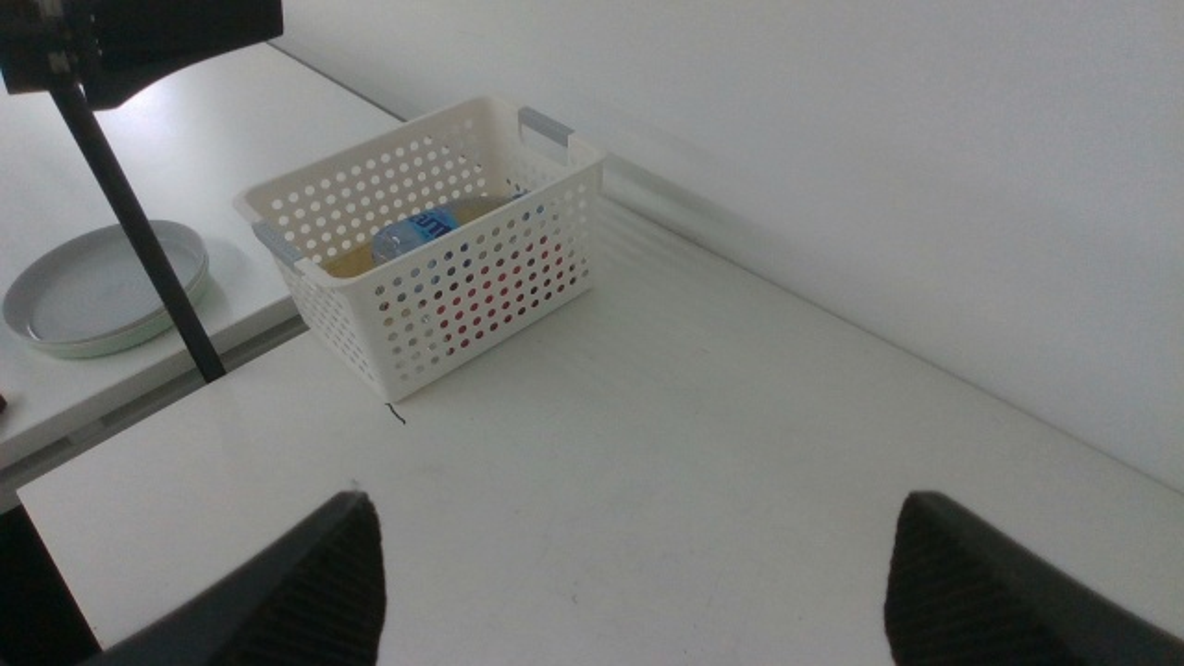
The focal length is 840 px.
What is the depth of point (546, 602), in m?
0.56
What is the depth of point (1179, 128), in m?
0.49
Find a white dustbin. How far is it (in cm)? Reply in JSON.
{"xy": [470, 278], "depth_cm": 67.1}
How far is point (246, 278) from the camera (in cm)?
82.8
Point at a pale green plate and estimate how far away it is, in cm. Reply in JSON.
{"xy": [102, 287], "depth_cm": 79.1}
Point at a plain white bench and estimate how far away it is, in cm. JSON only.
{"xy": [703, 461], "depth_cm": 64.4}
